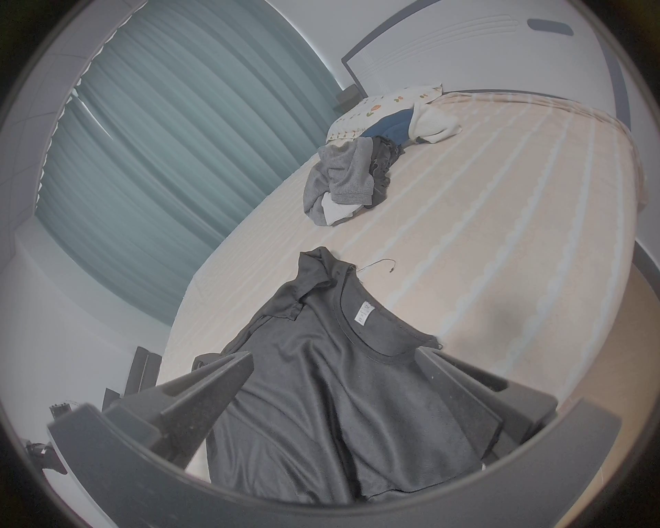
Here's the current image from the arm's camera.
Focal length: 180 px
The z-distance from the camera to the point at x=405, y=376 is 16.4 cm.
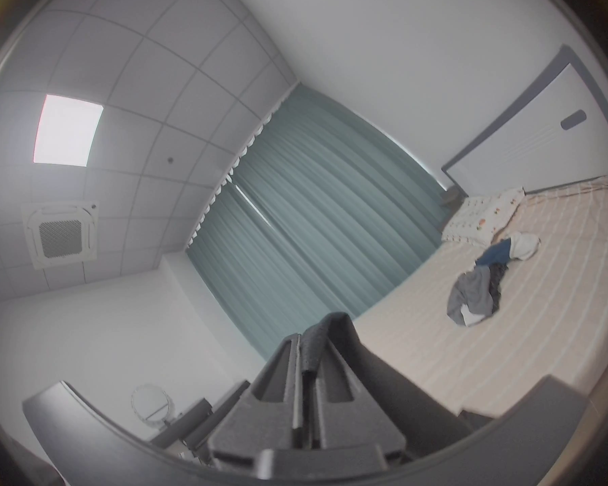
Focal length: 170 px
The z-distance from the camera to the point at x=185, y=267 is 268.6 cm.
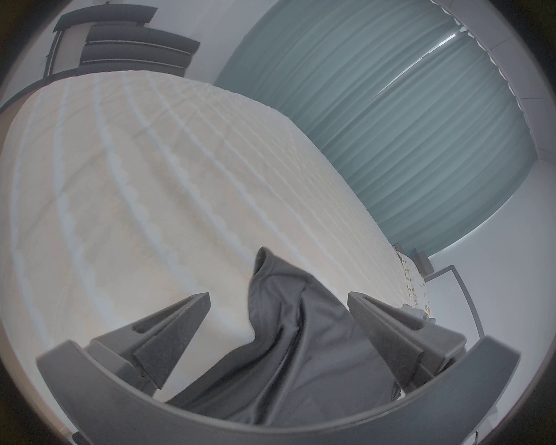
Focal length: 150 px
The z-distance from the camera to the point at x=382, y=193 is 124.6 cm.
